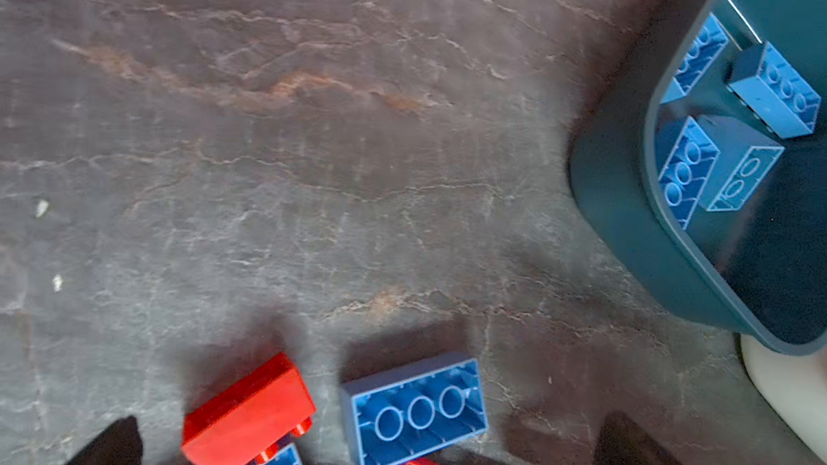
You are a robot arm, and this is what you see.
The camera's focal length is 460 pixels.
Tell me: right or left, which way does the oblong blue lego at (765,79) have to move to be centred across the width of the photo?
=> Left
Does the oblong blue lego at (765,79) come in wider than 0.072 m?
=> No
